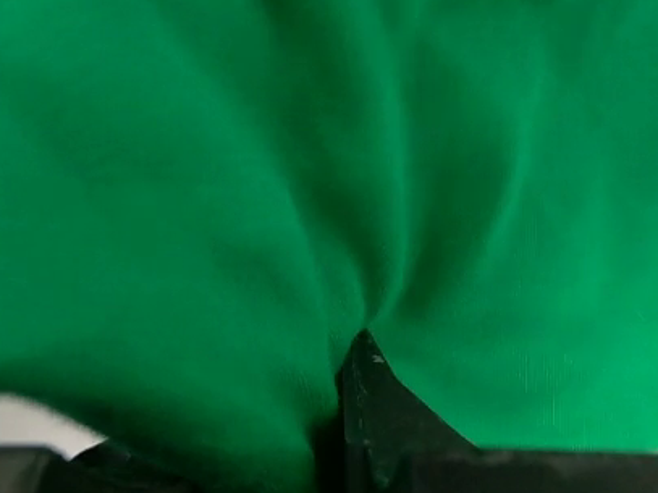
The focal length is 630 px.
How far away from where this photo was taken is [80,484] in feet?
0.13

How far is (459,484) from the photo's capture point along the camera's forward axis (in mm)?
32

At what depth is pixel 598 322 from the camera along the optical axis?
0.19 metres

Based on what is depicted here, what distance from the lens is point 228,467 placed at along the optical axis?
7.6 cm

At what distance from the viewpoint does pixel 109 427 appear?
8.2 centimetres

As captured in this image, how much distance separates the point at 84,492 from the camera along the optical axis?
0.136ft

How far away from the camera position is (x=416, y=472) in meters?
0.04

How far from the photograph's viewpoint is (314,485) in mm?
92

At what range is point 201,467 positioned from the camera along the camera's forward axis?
0.224ft
